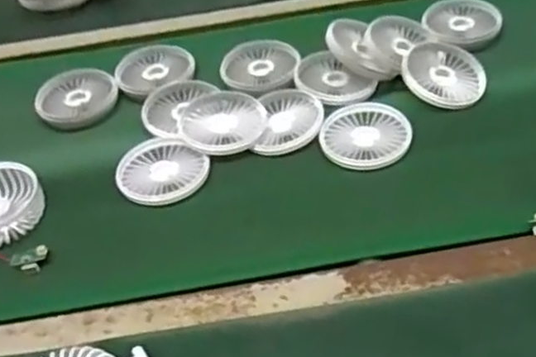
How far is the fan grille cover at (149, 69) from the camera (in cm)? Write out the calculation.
Opposite edges: (117, 85), (190, 53)
Actual size ~ 9.2 cm
Apparent size = sqrt((190 - 117)**2 + (85 - 53)**2) = 80 px
Focal length ~ 660 px
Depth = focal length * actual size / apparent size = 660 * 9.2 / 80 = 75.9 cm
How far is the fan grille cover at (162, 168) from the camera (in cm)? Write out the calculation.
Opposite edges: (115, 173), (209, 173)
Actual size ~ 9.2 cm
Apparent size = 209 - 115 = 94 px
Depth = focal length * actual size / apparent size = 660 * 9.2 / 94 = 64.6 cm
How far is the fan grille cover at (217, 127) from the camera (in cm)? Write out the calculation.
Opposite edges: (178, 123), (267, 123)
Actual size ~ 9.0 cm
Apparent size = 267 - 178 = 89 px
Depth = focal length * actual size / apparent size = 660 * 9.0 / 89 = 66.7 cm
